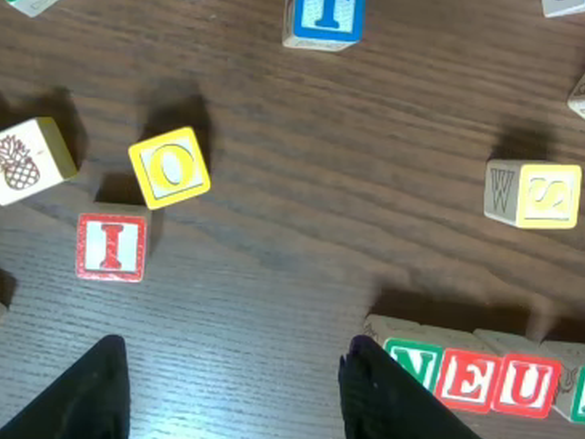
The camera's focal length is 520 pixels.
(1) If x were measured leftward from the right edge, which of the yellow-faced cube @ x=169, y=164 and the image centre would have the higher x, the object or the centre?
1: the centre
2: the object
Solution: 2
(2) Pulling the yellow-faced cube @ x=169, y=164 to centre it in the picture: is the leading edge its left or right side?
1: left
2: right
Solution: 2
